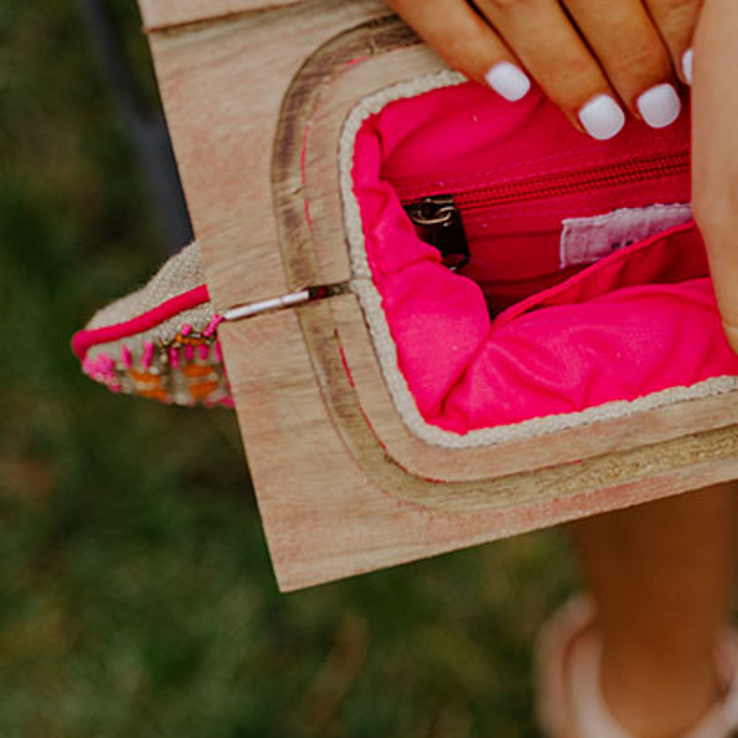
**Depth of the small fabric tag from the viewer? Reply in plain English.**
From the viewpoint of this photo, the small fabric tag is 23.1in away.

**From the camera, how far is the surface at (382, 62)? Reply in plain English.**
The surface at (382, 62) sits 21.0in from the camera.

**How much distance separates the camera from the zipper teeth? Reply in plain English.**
Measured from the camera, the zipper teeth is 22.5in away.

